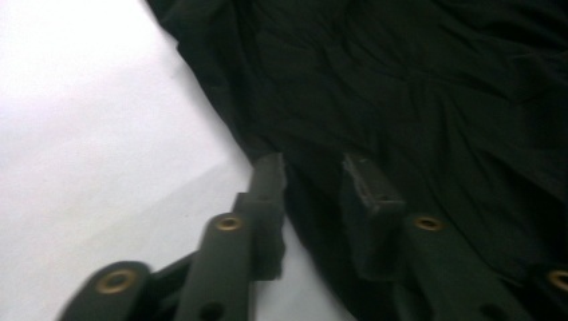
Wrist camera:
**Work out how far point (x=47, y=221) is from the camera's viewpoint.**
3.7 inches

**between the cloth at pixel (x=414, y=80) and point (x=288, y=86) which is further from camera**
the cloth at pixel (x=414, y=80)

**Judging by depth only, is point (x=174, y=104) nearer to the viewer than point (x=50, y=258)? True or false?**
false

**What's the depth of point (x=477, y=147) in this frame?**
5.4 inches

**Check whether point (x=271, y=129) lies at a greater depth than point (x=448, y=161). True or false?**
false

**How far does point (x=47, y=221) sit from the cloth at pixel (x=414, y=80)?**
6.7 inches

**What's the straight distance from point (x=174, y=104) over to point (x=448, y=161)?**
4.8 inches

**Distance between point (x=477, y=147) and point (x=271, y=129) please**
3.9 inches

